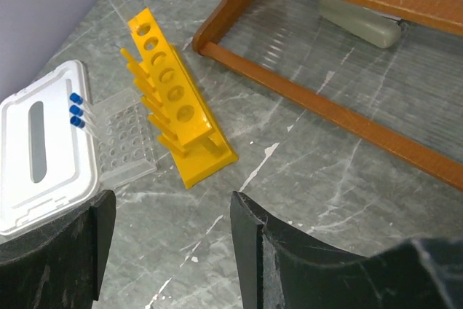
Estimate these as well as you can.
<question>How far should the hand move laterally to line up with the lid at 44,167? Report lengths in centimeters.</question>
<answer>Probably 22.9 centimetres left.</answer>
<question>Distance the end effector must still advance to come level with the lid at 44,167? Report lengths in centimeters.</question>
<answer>About 24.6 centimetres.</answer>
